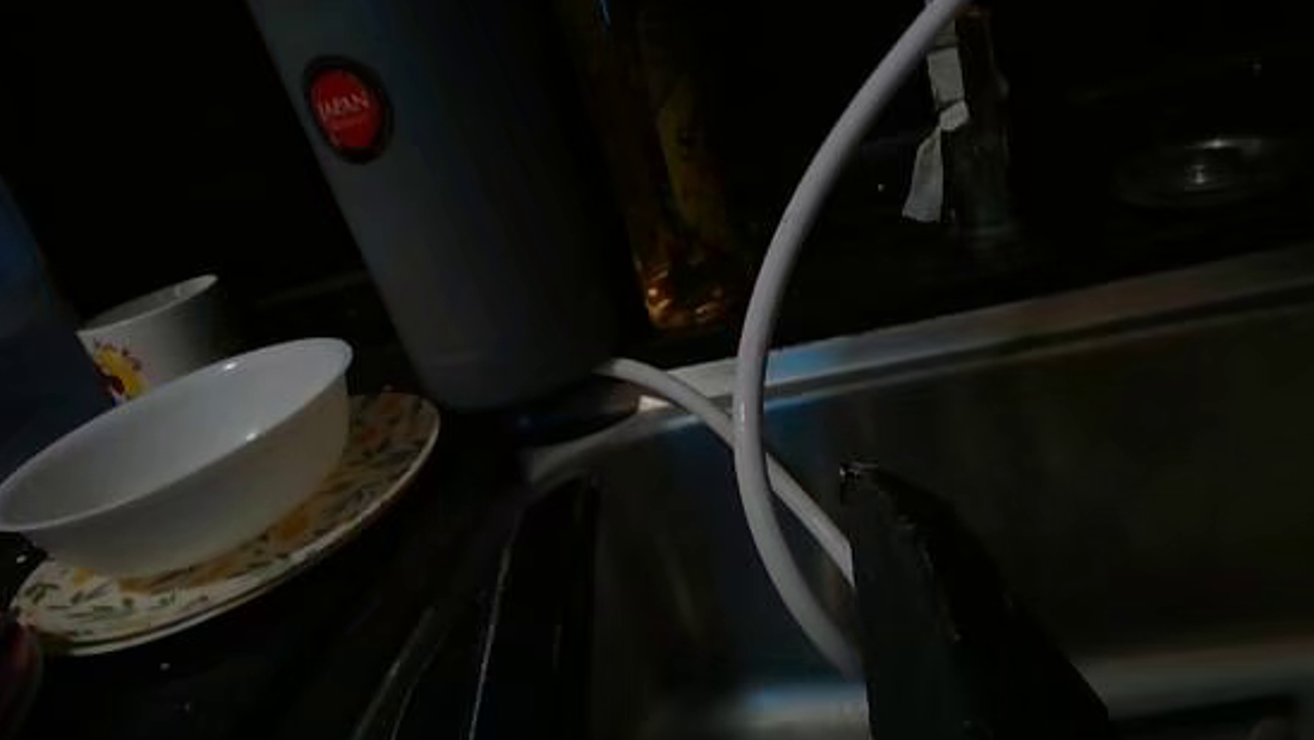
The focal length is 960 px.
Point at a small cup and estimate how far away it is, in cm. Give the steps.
Pixel: (166, 334)
Edges: (96, 364), (223, 310)
Apparent size = sqrt((223 - 96)**2 + (364 - 310)**2) = 138 px
True size ~ 7.8 cm
Distance = focal length * true size / apparent size = 960 * 7.8 / 138 = 54.3 cm
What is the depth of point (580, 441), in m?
0.494
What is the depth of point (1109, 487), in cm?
45.8
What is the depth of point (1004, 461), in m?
0.462
